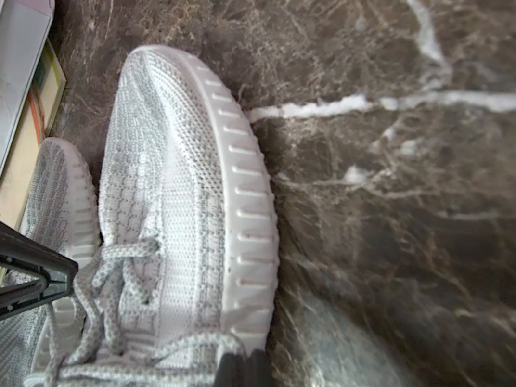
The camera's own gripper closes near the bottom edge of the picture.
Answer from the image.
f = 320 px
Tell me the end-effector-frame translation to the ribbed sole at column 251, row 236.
Right 0cm / up 2cm / forward 4cm.
